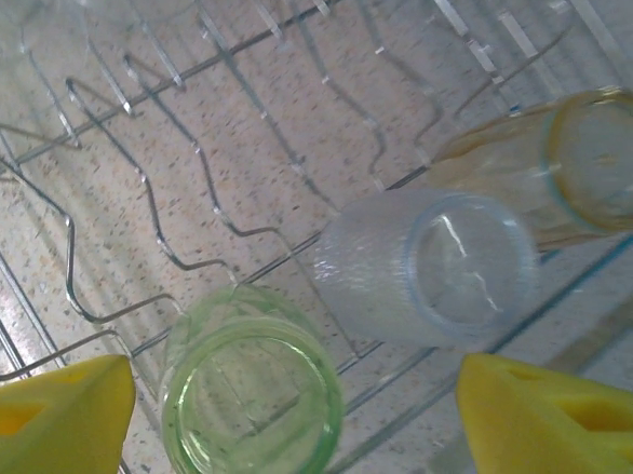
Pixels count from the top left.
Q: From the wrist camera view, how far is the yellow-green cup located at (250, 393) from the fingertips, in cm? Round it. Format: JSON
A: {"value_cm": 15}
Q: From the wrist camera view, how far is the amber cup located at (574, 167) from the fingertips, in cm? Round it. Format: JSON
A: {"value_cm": 13}
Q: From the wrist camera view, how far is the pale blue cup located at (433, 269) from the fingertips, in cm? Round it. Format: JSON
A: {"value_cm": 7}
